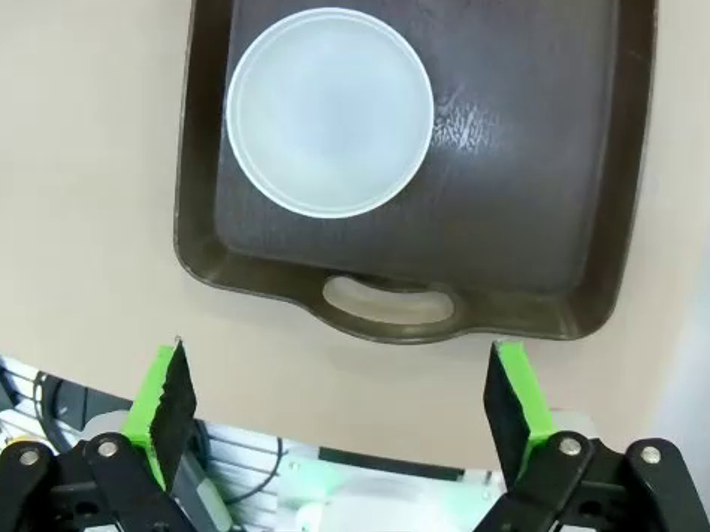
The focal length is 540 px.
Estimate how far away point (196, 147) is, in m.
0.34
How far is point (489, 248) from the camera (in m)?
0.33
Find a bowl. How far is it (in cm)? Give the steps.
Position in the image: (328, 111)
Edge pixels: (255, 38), (404, 187)
Size in the image = sqrt((404 - 255)^2 + (187 - 38)^2) = 211 px
True size: about 12.4 cm
Depth = focal length * true size / size in the image = 540 * 12.4 / 211 = 31.7 cm
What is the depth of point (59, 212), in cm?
39.0
